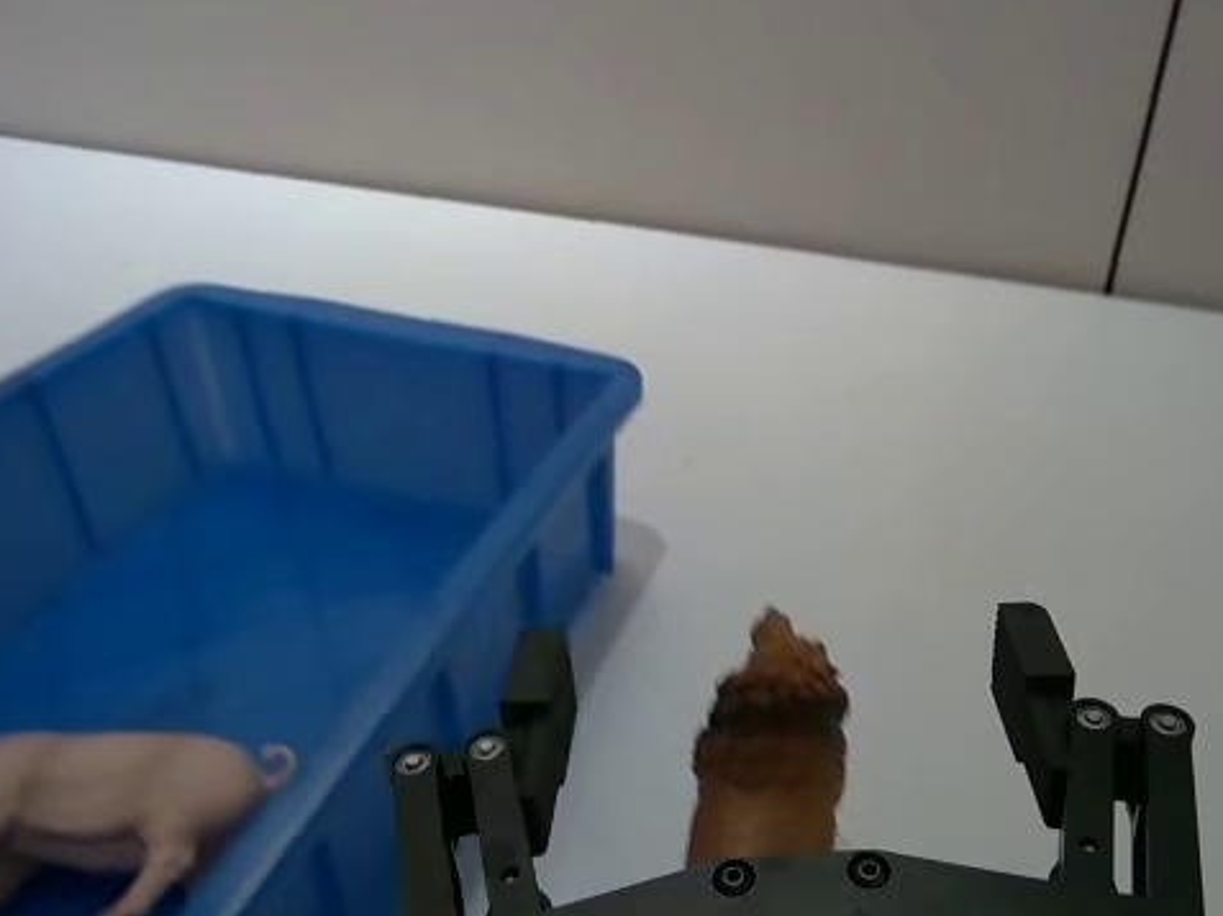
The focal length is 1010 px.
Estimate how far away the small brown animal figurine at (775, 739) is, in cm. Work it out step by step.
True size ≈ 3.2 cm
Endpoints: (699, 735), (847, 744)
Size in the image = √((847 − 699)² + (744 − 735)²) = 148 px
Depth = focal length × true size ÷ size in the image = 1010 × 3.2 ÷ 148 = 21.8 cm
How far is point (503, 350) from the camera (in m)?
0.328
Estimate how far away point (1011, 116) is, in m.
0.516
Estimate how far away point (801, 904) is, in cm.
10.0
